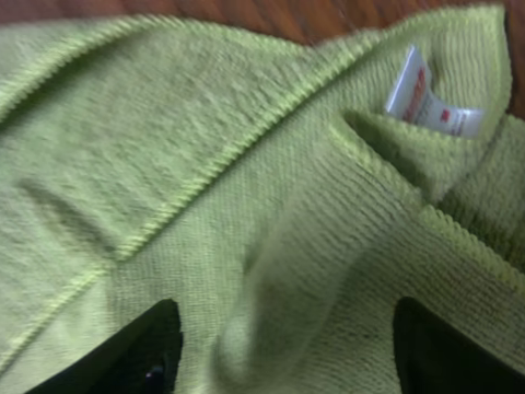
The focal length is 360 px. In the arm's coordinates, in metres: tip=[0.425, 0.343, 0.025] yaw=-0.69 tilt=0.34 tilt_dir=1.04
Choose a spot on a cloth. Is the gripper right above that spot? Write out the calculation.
Cloth: at (210, 186)
Spot straight below the gripper: (283, 316)
Offset right in the picture ≈ -0.026 m
Offset up in the picture ≈ 0.034 m
Picture right, in the arm's axes = (cos(yaw), sin(yaw)) = (cos(-0.69), sin(-0.69)) = (0.771, -0.637)
Picture up, in the arm's axes = (-sin(yaw), cos(yaw)) = (0.637, 0.771)
Move = offset right * picture right + offset up * picture up = -0.026 * (0.771, -0.637) + 0.034 * (0.637, 0.771) = (0.002, 0.043) m
Target = tip + move = (0.425, 0.343) + (0.002, 0.043) = (0.427, 0.386) m
Distance to move = sqrt(0.002^2 + 0.043^2) = 0.043 m
Lined up (within 0.02 m)? 0.043 >= 0.02, so no
